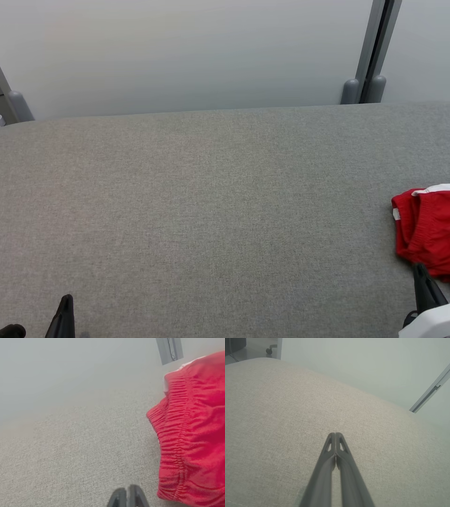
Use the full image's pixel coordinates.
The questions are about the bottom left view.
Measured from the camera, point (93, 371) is 732 mm away.
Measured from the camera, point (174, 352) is 721 mm away.
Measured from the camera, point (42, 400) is 763 mm away.
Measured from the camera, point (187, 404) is 171 mm away.
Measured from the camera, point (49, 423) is 396 mm away.
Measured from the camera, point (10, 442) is 399 mm away.
